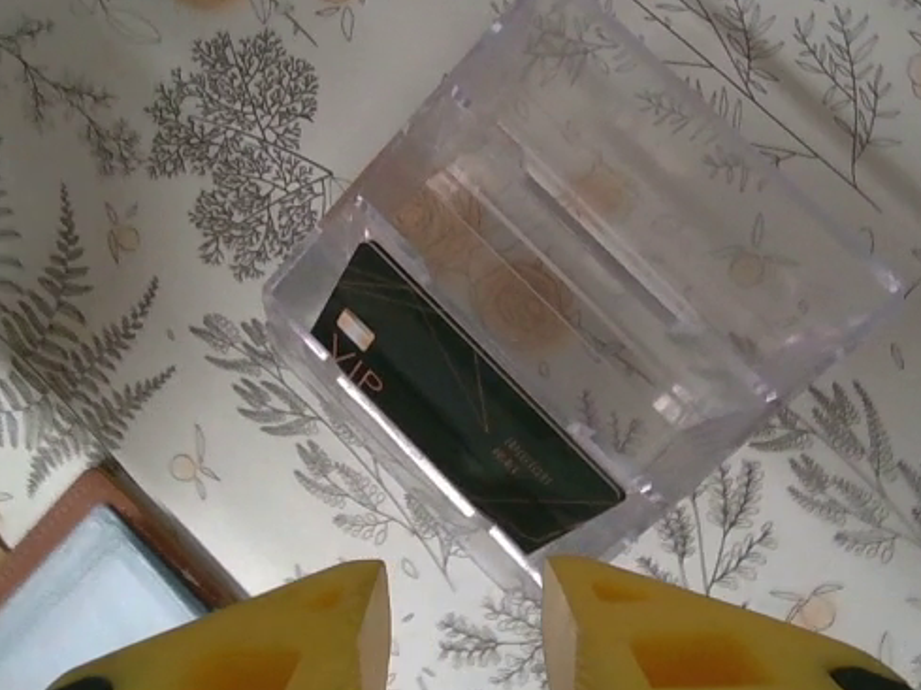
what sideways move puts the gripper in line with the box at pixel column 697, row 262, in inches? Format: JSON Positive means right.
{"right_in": 2.7}
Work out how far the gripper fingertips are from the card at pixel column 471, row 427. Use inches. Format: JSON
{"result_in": 3.6}
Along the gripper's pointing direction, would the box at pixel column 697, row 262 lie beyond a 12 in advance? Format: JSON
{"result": false}
